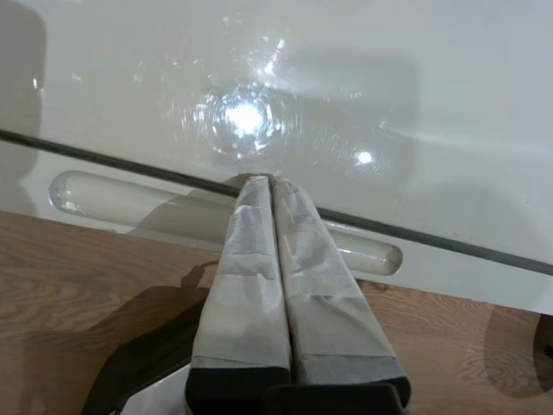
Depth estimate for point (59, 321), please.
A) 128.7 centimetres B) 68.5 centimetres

B

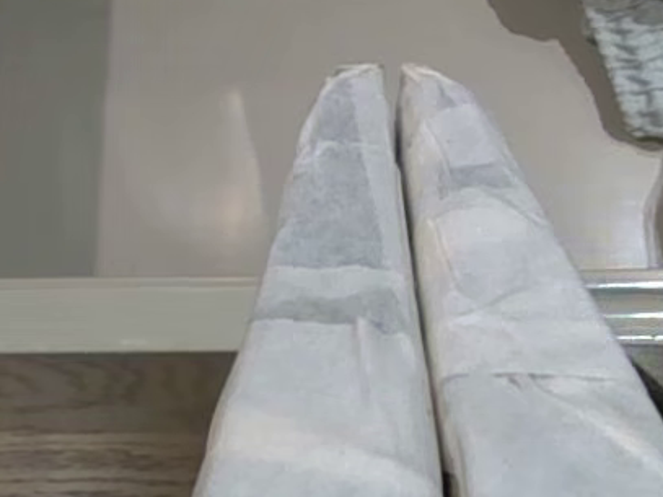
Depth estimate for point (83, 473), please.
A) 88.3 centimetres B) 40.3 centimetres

A

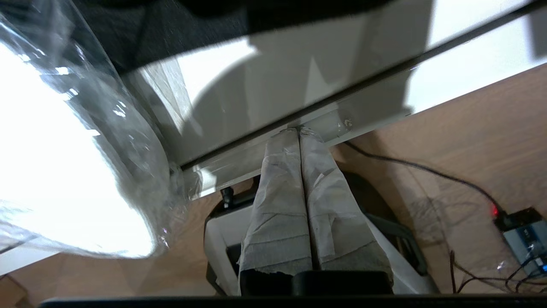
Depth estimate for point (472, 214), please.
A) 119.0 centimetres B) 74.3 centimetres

B

